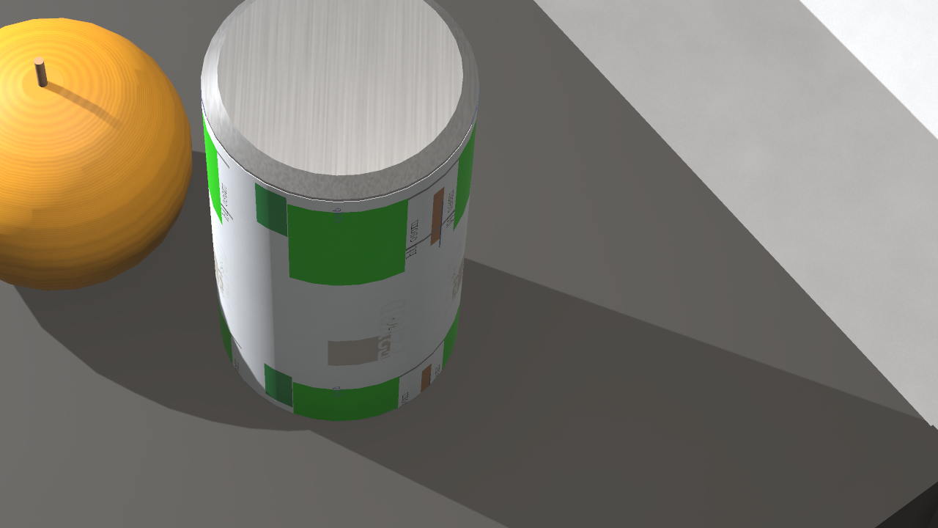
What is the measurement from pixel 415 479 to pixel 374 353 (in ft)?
0.150

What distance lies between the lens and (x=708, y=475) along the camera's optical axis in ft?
2.188

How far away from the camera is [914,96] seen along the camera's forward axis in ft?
3.377

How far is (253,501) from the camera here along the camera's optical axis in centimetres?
65.7

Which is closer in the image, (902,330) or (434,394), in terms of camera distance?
(434,394)

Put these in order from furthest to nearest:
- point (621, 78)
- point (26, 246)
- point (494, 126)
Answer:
point (621, 78) > point (494, 126) > point (26, 246)

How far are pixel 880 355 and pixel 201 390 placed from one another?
0.375 m

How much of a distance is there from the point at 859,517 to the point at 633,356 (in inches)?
3.00

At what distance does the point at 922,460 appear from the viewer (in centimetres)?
67.2

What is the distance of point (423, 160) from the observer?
22.46 inches

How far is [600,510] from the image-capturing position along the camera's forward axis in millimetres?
660

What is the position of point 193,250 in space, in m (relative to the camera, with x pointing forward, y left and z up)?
(0.695, 0.078, 0.004)

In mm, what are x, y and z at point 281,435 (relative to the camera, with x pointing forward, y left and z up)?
(667, 51, -47)

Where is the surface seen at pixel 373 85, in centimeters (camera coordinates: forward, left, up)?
(57.9, 2.2, 4.2)

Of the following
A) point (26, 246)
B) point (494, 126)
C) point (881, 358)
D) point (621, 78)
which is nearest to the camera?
point (26, 246)

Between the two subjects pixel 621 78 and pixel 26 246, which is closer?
pixel 26 246

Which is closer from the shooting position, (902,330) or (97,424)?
(97,424)

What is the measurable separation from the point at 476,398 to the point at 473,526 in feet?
0.125

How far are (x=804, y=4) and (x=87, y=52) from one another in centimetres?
47.5

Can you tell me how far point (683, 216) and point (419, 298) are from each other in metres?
0.116

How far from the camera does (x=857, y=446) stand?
0.673 metres

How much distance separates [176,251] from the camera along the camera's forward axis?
2.278ft

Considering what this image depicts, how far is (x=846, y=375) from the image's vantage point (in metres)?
0.685
